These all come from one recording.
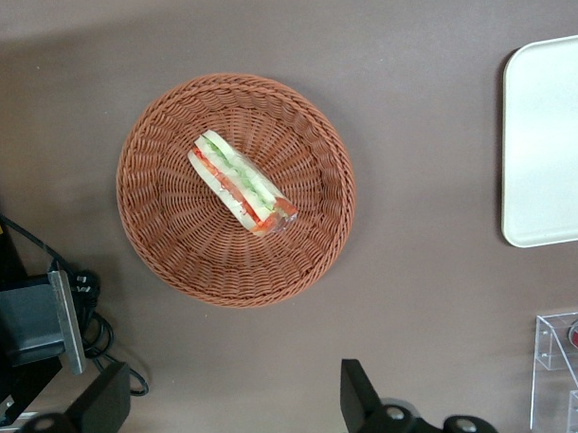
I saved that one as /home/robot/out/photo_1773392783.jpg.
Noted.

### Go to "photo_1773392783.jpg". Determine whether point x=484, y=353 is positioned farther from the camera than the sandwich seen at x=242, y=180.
Yes

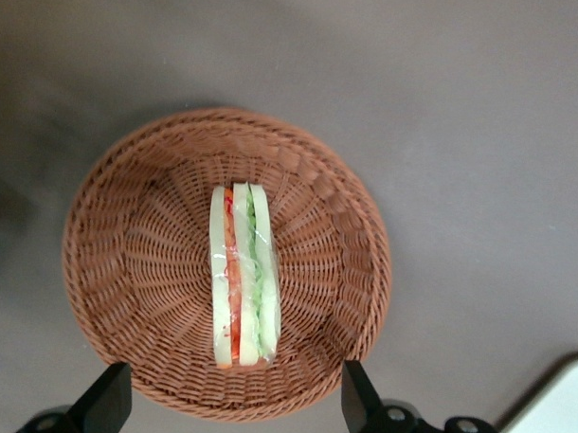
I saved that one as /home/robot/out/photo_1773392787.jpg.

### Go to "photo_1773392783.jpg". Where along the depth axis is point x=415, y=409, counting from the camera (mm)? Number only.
595

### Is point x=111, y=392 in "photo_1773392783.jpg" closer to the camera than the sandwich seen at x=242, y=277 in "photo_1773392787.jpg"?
Yes

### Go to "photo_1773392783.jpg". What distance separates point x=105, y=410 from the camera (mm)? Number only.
119

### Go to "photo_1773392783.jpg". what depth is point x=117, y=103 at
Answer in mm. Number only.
466

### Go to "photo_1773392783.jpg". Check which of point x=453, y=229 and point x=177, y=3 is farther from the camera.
point x=453, y=229

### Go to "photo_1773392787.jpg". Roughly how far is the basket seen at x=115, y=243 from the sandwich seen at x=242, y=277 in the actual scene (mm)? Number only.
154

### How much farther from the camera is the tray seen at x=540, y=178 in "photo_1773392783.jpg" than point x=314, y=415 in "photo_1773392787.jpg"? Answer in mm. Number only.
89

